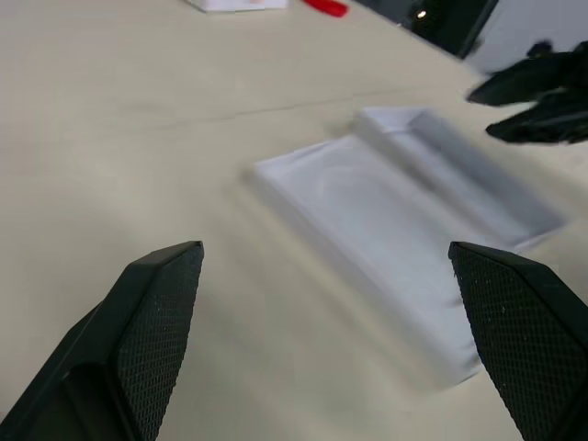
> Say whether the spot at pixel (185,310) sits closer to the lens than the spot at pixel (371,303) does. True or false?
true
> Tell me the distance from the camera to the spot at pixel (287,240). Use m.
From the viewpoint of this photo, the spot at pixel (287,240) is 0.232 m away.
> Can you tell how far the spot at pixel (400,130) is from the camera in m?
The spot at pixel (400,130) has a depth from the camera of 0.379 m.
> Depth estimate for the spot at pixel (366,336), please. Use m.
The spot at pixel (366,336) is at a depth of 0.194 m.
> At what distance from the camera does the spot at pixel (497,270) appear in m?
The spot at pixel (497,270) is at a depth of 0.078 m.
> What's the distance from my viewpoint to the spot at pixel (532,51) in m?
The camera is separated from the spot at pixel (532,51) by 0.245 m.
